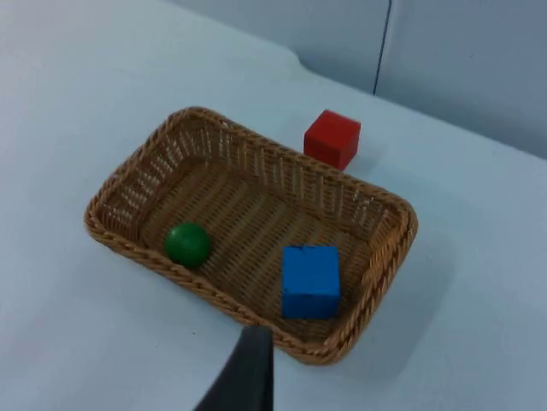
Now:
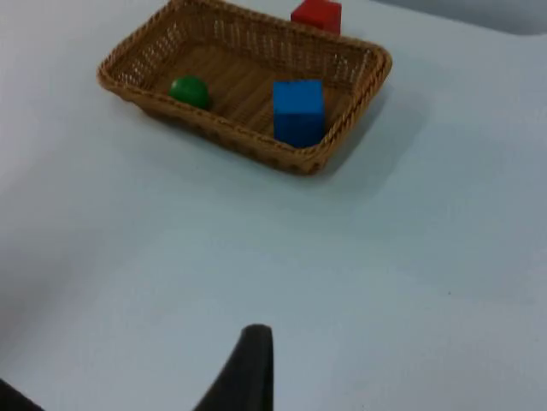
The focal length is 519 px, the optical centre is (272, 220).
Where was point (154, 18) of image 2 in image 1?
[151, 140]
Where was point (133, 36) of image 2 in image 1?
[127, 165]
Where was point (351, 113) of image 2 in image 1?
[371, 297]
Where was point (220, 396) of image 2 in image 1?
on the gripper
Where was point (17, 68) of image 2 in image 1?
out of view
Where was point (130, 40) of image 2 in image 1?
[123, 171]
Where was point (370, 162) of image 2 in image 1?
[389, 337]
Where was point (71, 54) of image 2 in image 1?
[58, 160]
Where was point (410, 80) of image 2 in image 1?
[433, 219]
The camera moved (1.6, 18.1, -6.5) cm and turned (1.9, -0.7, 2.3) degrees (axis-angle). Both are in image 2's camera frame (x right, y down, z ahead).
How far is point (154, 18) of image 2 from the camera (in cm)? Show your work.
Match in image 1: (151, 140)
Lens distortion: small
Corrected for the turn = (151, 140) rotated by (-1.9, 0.7, -2.3) degrees = (155, 162)
Shift in y = 162 - 18 = 144 px
Pixels from centre = 162 - 220 = -58 px
Depth = (focal length × move down - pixels from centre × move ahead) / shift = (519 × 18.1 - (-58) × (-6.5)) / 144 = (9393.9 - 377) / 144 = 9016.9 / 144 = 62.6 cm
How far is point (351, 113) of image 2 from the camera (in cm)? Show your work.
Match in image 1: (371, 297)
Lens distortion: small
Corrected for the turn = (371, 297) rotated by (-1.9, 0.7, -2.3) degrees = (382, 311)
Shift in y = 311 - 113 = 198 px
Pixels from centre = 311 - 220 = 91 px
Depth = (focal length × move down - pixels from centre × move ahead) / shift = (519 × 18.1 - 91 × (-6.5)) / 198 = (9393.9 - (-591.5)) / 198 = 9985.4 / 198 = 50.4 cm
